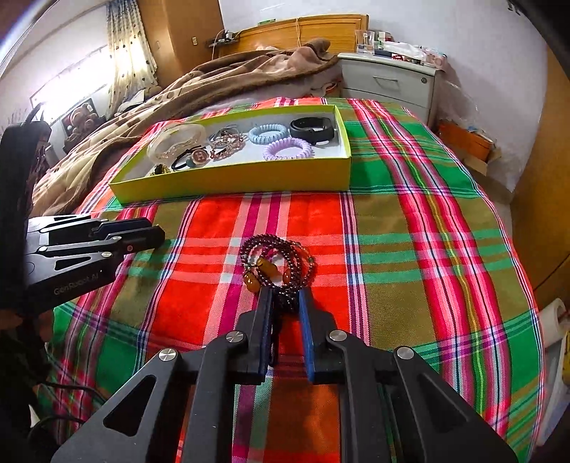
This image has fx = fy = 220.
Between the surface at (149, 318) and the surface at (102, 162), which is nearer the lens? The surface at (149, 318) is closest.
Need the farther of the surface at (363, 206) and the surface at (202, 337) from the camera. The surface at (363, 206) is more distant.
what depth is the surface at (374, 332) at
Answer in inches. 4.2 inches.
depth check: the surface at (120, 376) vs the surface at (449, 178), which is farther The surface at (449, 178) is deeper.
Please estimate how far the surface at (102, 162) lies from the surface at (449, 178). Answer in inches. My estimate is 28.3 inches.
